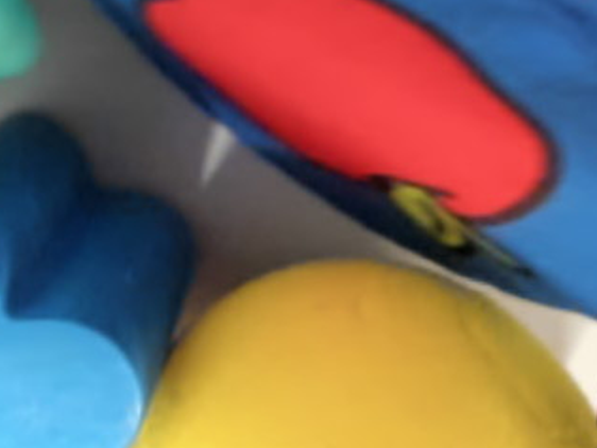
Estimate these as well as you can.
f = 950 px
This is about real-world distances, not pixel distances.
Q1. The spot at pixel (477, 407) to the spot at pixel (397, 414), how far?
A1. 0.009 m

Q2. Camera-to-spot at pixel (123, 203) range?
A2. 0.129 m

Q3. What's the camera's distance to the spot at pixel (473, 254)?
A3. 0.112 m

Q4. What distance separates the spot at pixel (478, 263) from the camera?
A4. 0.114 m

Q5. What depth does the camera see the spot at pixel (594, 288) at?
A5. 0.097 m

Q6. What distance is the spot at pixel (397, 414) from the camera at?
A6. 0.101 m

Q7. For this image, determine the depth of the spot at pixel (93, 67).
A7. 0.130 m

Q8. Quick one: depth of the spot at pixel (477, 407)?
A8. 0.103 m

